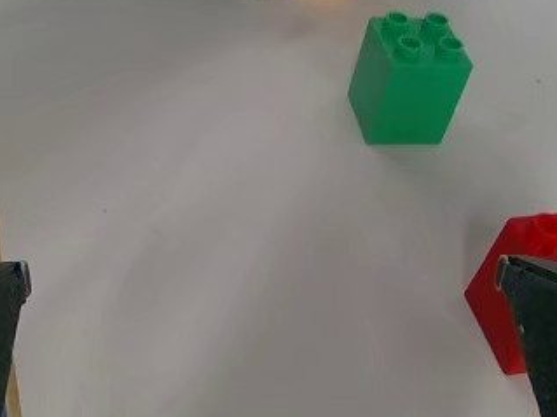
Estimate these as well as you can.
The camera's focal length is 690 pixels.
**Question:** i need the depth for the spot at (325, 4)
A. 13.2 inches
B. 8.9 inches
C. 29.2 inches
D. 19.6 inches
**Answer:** A

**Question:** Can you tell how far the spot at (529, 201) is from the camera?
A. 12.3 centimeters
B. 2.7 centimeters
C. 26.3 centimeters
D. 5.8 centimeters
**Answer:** C

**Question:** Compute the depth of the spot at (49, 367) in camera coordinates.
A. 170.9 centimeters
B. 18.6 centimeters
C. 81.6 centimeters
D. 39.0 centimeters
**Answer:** B

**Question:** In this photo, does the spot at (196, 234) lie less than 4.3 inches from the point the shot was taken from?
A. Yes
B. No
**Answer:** B

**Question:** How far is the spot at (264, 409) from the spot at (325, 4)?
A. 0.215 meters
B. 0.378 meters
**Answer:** A

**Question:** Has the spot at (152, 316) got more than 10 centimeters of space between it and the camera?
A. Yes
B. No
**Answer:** A

